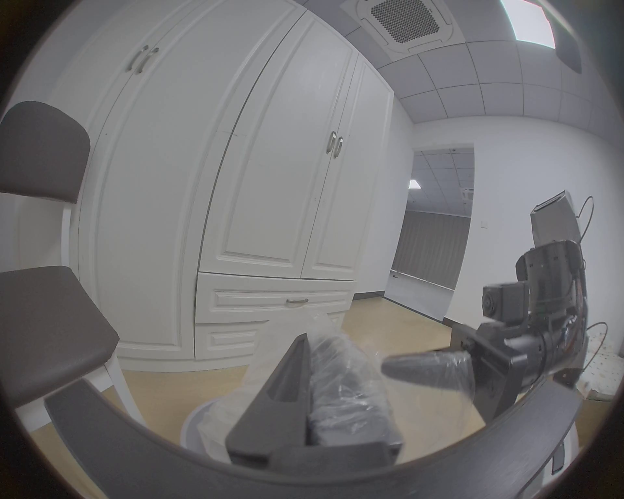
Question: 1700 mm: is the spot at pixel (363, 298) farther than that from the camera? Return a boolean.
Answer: true

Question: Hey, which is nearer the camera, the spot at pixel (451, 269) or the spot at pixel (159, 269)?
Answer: spot at pixel (159, 269)

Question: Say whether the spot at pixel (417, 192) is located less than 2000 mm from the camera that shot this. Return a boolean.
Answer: false

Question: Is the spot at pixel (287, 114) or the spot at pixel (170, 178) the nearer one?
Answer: spot at pixel (170, 178)

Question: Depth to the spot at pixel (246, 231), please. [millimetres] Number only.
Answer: 532

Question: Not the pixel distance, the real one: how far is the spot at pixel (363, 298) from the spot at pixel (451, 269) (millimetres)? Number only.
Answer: 4026

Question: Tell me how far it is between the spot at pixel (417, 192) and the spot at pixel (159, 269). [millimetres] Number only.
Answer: 5762

